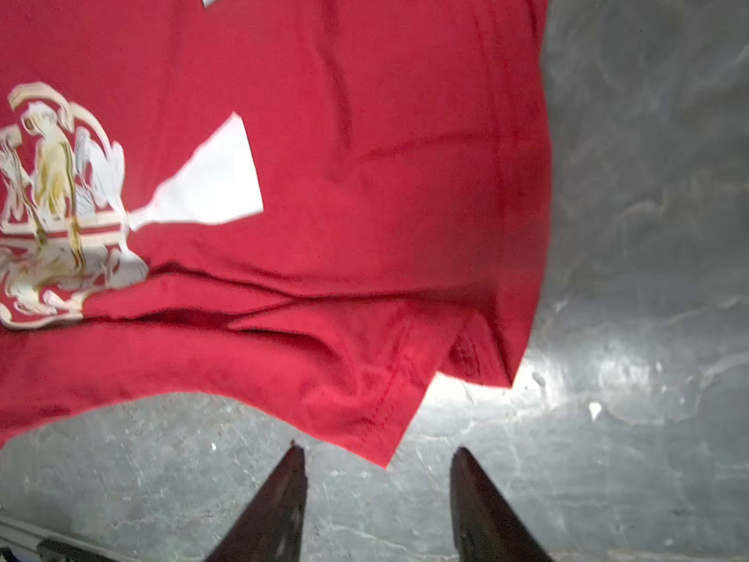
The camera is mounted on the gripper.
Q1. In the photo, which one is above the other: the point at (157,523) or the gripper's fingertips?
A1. The gripper's fingertips

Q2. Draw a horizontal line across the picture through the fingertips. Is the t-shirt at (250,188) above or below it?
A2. Above

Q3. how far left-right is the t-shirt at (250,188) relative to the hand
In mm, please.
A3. Left: 70 mm

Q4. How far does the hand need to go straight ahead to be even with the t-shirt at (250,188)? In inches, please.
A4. About 4.6 in

